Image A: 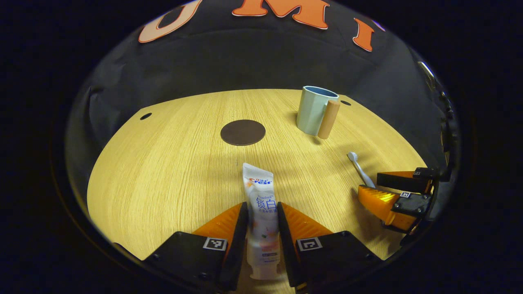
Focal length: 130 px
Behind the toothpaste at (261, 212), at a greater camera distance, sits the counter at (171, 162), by eighty-seven millimetres.
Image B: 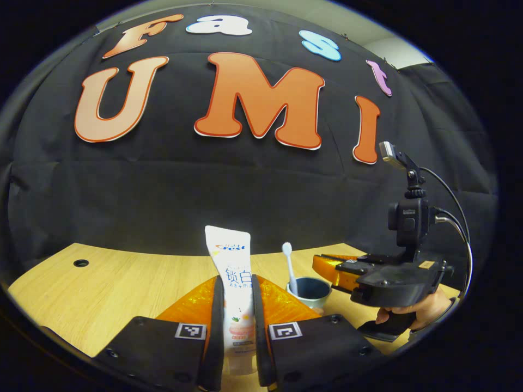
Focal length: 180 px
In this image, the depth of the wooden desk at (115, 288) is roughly two hundred thirty-six millimetres.
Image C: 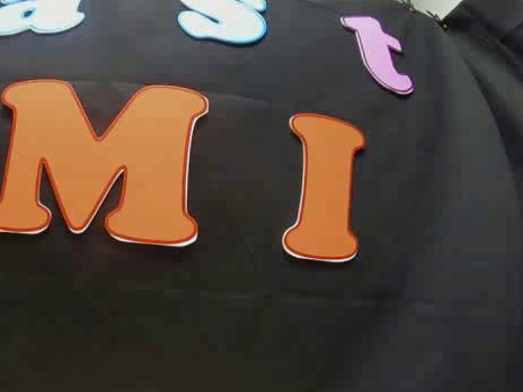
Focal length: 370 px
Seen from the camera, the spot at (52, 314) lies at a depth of four hundred sixty-two millimetres.
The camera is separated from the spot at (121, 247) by five hundred thirteen millimetres.
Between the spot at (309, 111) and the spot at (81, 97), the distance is three hundred ninety-six millimetres.
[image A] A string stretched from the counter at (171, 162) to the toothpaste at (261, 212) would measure two hundred millimetres.
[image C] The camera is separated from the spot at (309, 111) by six hundred fifty-eight millimetres.
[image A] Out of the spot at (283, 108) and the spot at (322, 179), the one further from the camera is the spot at (283, 108).
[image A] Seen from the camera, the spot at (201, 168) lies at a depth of two hundred four millimetres.
